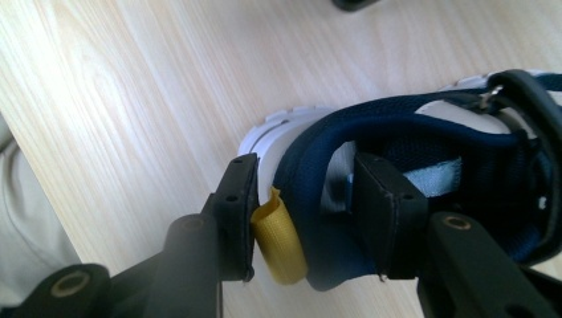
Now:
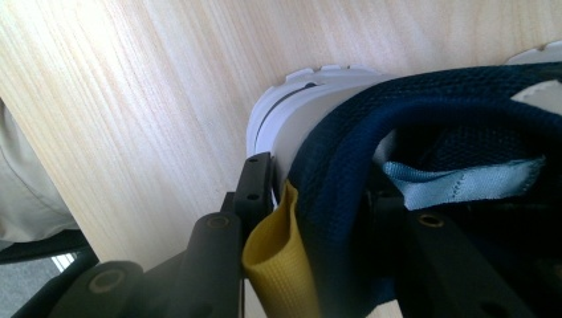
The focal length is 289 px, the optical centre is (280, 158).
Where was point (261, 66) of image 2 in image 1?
[245, 112]
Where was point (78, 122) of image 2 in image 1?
[90, 169]
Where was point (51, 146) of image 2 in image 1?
[63, 192]
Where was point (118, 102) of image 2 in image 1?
[126, 150]
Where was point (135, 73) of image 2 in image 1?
[142, 125]
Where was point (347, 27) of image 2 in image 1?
[310, 78]
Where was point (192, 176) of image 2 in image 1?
[191, 209]
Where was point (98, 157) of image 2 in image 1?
[106, 198]
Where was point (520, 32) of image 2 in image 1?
[437, 73]
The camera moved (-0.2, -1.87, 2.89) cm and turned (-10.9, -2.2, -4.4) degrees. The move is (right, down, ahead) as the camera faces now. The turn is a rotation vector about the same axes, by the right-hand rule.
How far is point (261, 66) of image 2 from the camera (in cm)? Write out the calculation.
Match in image 1: (245, 112)
Lens distortion: small
With the camera's turn undone = (245, 112) rotated by (10.9, 2.2, 4.4) degrees = (261, 51)
Parallax in y = 51 - 66 = -15 px
Pixels from centre = 51 - 158 = -107 px
Depth = (focal length * move down - pixels from centre * move ahead) / parallax = (289 * (-1.87) - (-107) * 2.89) / (-15) = (-540.43 - (-309.23)) / (-15) = -231.2 / (-15) = 15.4 cm
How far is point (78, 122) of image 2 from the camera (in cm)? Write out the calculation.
Match in image 1: (90, 169)
Lens distortion: small
With the camera's turn undone = (90, 169) rotated by (10.9, 2.2, 4.4) degrees = (105, 100)
Parallax in x = 105 - 78 = 27 px
Pixels from centre = 105 - 280 = -175 px
Depth = (focal length * move right - pixels from centre * move ahead) / parallax = (289 * (-0.2) - (-175) * 2.89) / 27 = (-57.8 - (-505.75)) / 27 = 447.95 / 27 = 16.6 cm
